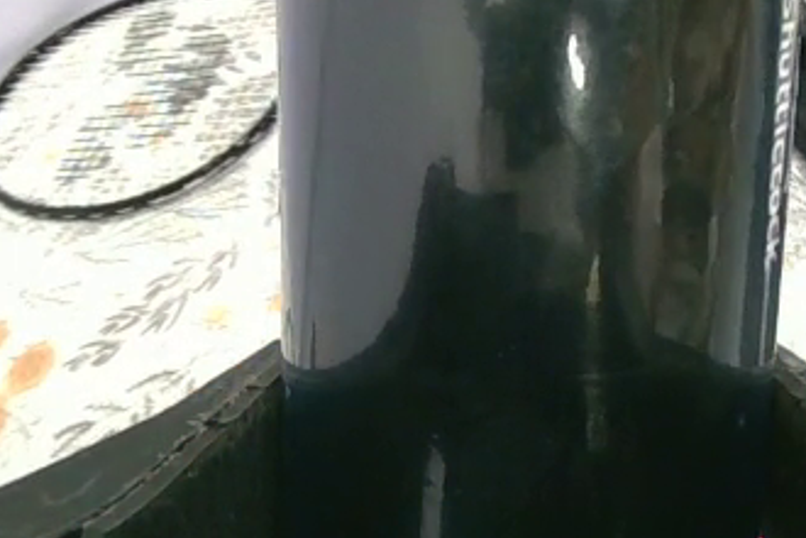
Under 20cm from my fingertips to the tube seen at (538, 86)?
Yes.
